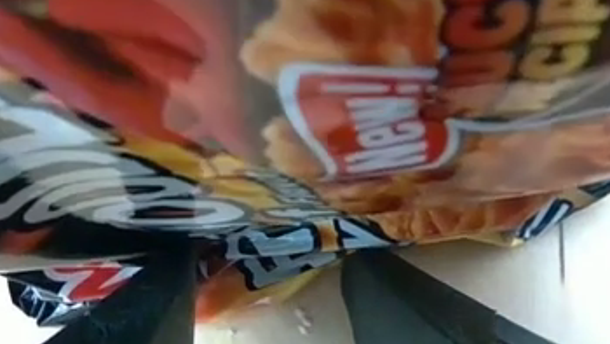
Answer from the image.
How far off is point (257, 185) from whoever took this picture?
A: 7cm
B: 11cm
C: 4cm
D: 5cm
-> A
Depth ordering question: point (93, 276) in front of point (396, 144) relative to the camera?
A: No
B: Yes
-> A
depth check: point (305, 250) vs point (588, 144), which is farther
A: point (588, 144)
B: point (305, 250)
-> B
